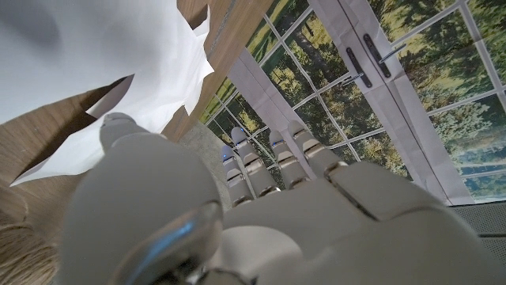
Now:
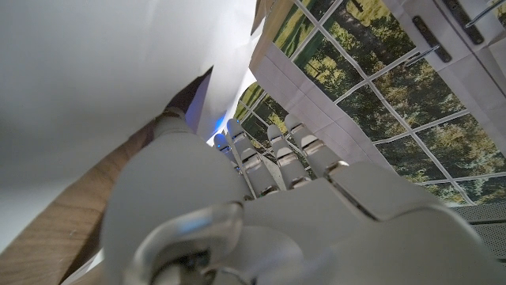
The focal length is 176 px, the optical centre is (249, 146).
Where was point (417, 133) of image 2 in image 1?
[352, 143]
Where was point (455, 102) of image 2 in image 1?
[375, 120]
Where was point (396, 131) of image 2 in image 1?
[337, 140]
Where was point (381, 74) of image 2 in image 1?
[326, 89]
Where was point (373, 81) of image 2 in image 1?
[321, 95]
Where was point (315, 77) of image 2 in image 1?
[277, 83]
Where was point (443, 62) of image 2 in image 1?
[367, 87]
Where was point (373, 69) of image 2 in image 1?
[320, 84]
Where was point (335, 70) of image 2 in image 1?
[293, 81]
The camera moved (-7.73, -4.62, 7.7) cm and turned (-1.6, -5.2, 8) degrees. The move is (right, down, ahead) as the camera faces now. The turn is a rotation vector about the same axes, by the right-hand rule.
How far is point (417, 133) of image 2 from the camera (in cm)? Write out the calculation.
Match in image 1: (352, 143)
Lens distortion: small
With the camera's turn undone = (352, 143) rotated by (1.6, 5.2, -8) degrees = (373, 121)
Shift in x = 373 − 417 = -44 px
Pixels from centre = 373 − 249 = 124 px
Depth = (focal length × move right − pixels from centre × move ahead) / shift = (176 × (-7.73) − 124 × 7.7) / (-44) = (-1360.48 − 954.8) / (-44) = -2315.28 / (-44) = 52.6 cm
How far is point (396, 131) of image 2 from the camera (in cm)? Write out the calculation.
Match in image 1: (337, 140)
Lens distortion: small
With the camera's turn undone = (337, 140) rotated by (1.6, 5.2, -8) degrees = (356, 121)
Shift in x = 356 − 396 = -40 px
Pixels from centre = 356 − 249 = 107 px
Depth = (focal length × move right − pixels from centre × move ahead) / shift = (176 × (-7.73) − 107 × 7.7) / (-40) = (-1360.48 − 823.9) / (-40) = -2184.38 / (-40) = 54.6 cm
